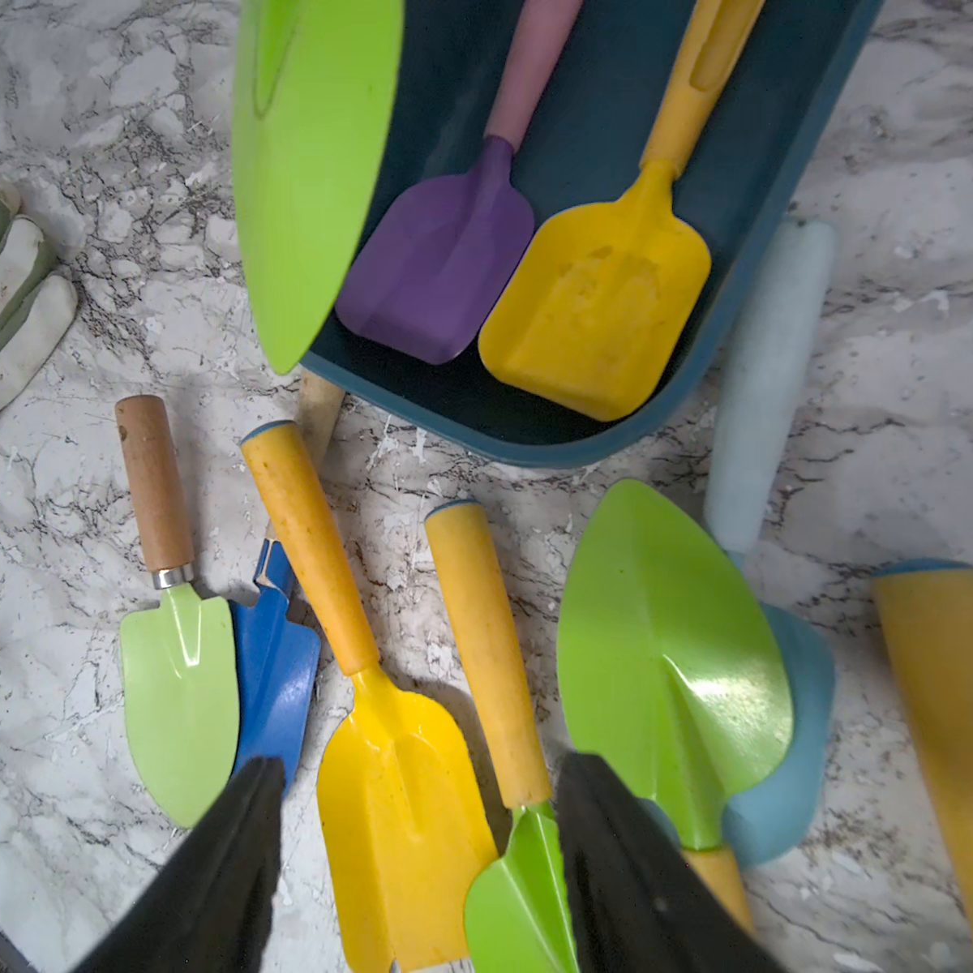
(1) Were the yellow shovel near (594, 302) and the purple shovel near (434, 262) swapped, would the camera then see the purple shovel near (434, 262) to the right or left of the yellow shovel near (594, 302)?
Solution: Right
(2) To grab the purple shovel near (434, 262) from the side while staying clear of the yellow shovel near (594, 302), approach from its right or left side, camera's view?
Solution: Left
